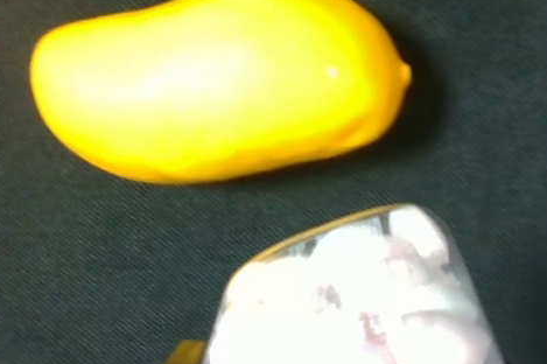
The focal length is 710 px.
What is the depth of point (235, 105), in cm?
22.0
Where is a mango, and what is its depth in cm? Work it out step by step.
Pixel: (239, 77)
Edge pixels: (42, 118), (394, 45)
Apparent size = √((394 - 42)² + (118 - 45)²) = 359 px
Actual size ≈ 11.9 cm
Depth = focal length × actual size / apparent size = 710 × 11.9 / 359 = 23.5 cm
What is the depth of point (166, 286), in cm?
28.7
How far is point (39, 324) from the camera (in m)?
0.295
